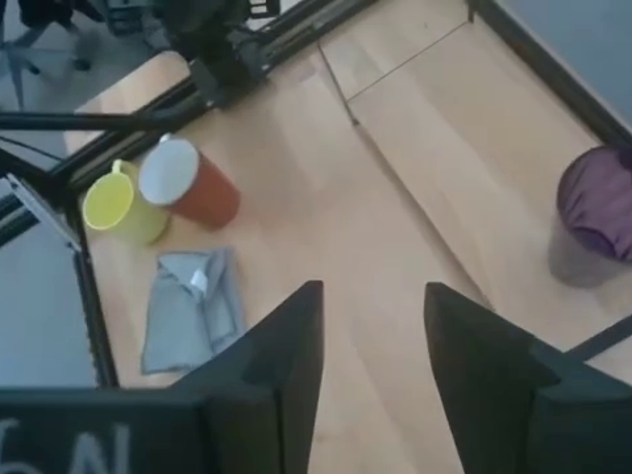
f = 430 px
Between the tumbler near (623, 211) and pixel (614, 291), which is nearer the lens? tumbler near (623, 211)
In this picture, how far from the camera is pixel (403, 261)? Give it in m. 0.530
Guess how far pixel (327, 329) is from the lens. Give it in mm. 536
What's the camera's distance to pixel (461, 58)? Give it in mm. 543
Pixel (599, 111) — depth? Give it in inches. 19.2
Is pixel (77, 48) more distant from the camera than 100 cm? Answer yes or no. yes
